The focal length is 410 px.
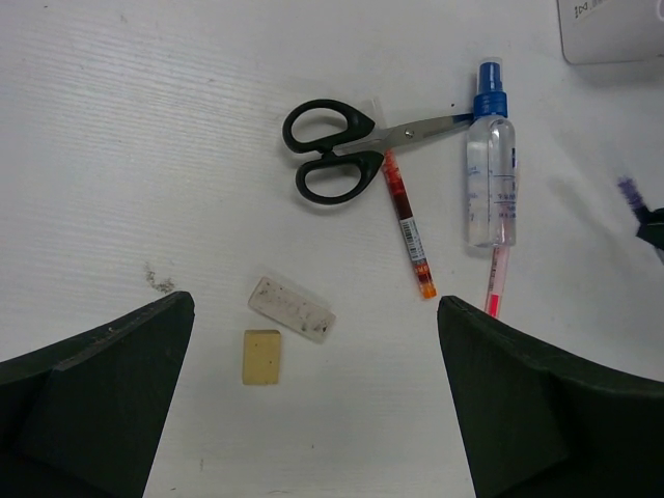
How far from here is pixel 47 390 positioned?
74 mm

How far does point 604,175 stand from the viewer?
1.078 ft

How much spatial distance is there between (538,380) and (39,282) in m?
0.254

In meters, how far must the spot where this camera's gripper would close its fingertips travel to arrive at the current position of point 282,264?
0.117

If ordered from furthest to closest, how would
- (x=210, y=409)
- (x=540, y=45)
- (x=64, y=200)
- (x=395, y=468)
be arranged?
(x=540, y=45) → (x=395, y=468) → (x=210, y=409) → (x=64, y=200)

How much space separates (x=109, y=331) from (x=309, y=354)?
17.9 cm

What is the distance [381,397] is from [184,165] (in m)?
0.203

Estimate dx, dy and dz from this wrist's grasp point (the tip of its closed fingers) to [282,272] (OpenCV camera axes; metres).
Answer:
(-0.023, -0.006, 0.114)

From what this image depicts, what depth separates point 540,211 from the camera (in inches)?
12.35

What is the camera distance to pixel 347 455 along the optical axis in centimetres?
27.9

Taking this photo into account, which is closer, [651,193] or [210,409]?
[210,409]

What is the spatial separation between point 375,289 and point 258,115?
0.138m

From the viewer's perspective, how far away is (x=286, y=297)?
0.255 m

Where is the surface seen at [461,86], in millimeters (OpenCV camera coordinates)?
(98, -123, 293)

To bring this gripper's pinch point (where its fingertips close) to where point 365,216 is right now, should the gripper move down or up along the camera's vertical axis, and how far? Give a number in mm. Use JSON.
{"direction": "up", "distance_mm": 44}

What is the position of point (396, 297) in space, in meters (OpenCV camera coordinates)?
(0.049, 0.029, 0.285)

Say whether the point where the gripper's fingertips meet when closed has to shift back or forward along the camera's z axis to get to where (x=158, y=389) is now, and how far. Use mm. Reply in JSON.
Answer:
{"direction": "back", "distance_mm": 28}

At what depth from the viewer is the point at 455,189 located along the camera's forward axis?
0.296 m

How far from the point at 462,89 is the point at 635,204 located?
0.598ft

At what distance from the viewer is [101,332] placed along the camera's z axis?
102mm

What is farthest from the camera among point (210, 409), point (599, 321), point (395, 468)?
point (599, 321)

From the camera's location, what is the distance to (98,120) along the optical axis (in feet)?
0.767

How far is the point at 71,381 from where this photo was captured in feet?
0.264

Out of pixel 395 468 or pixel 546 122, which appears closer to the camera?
pixel 395 468

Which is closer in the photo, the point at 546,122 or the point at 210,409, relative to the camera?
the point at 210,409

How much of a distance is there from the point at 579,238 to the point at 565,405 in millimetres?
304

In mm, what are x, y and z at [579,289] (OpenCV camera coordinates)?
(205, 28, 326)
